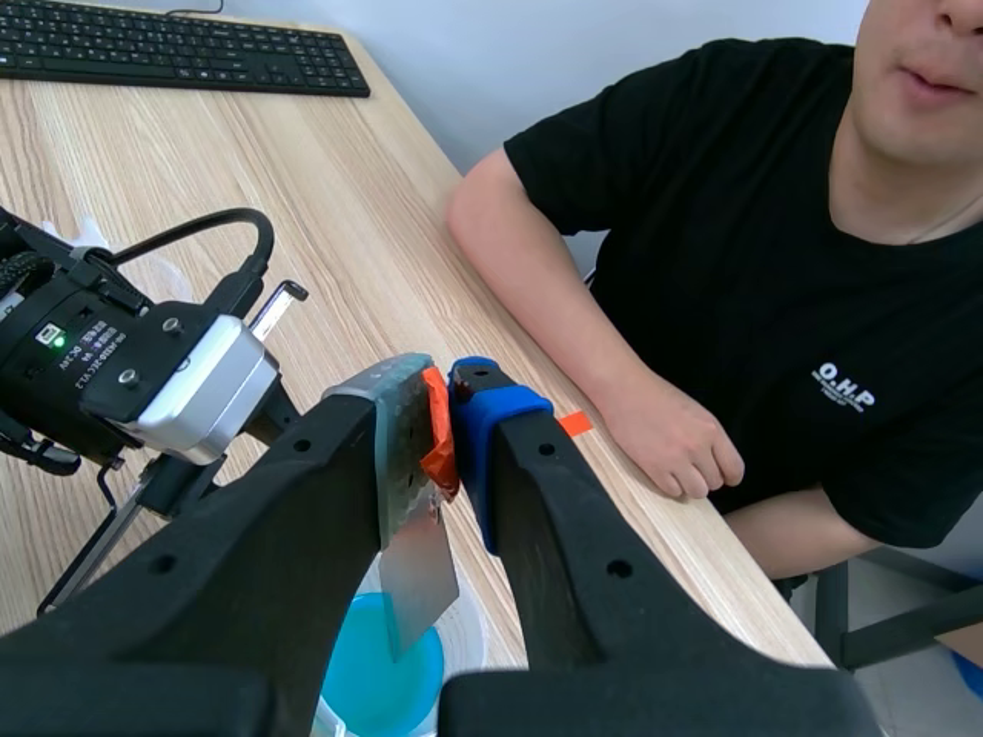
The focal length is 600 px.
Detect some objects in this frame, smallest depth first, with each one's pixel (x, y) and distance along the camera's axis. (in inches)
- blue plastic lid: [374, 694]; 13.3 in
- black keyboard: [39, 40]; 22.3 in
- black chair: [916, 630]; 43.6 in

